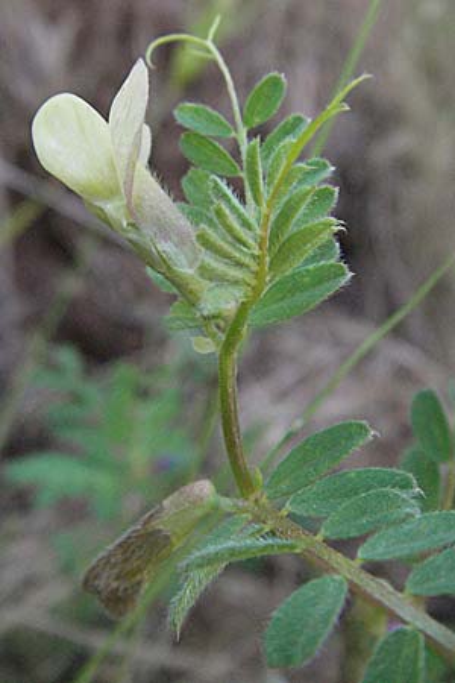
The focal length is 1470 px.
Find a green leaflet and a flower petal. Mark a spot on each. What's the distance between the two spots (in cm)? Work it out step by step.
Green leaflet: at (348, 489), depth ~ 17.7 cm
Flower petal: at (129, 125), depth ~ 16.8 cm
Gap across the image ~ 5.0 cm
Depth gap = 17.7 - 16.8 = 0.9 cm
Total distance = sqrt(gap across the image**2 + depth gap**2) = sqrt(5.0**2 + 0.9**2) = 5.1 cm
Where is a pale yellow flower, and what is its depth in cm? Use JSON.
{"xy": [117, 172], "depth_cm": 17.3}
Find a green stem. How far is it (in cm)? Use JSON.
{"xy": [232, 402], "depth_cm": 17.0}
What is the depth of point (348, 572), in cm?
17.8
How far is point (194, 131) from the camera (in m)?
0.202
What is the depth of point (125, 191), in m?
0.173
